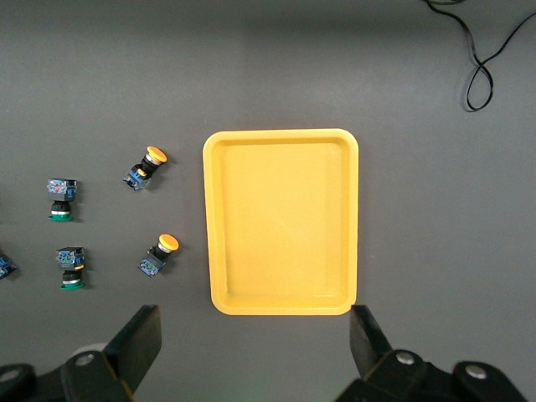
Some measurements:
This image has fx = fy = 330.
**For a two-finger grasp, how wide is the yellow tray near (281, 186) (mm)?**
265

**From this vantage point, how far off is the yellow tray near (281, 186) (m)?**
0.589

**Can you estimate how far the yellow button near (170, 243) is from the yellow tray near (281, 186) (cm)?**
23.1

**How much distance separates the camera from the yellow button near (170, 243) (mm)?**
600

